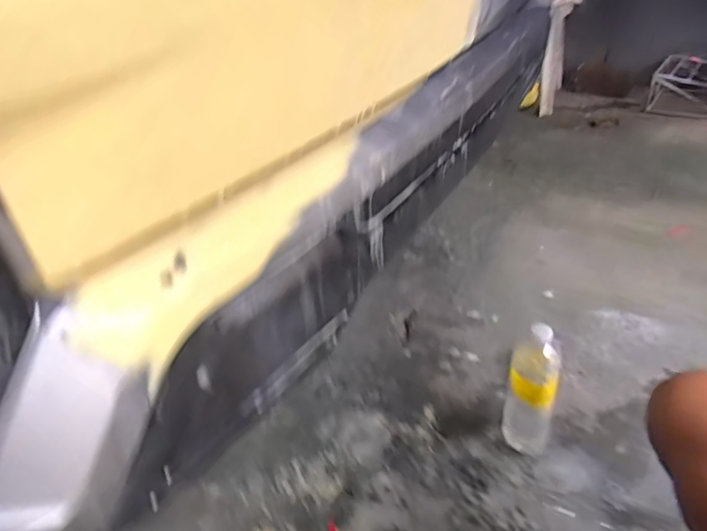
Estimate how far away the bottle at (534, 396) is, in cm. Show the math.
Opposite edges: (542, 322), (522, 453)
Physical size ≈ 21.8 cm
Apparent size = sqrt((542 - 522)^2 + (453 - 322)^2) = 133 px
Focal length ≈ 510 px
Distance from the camera = focal length * physical size / apparent size = 510 * 21.8 / 133 = 83.6 cm
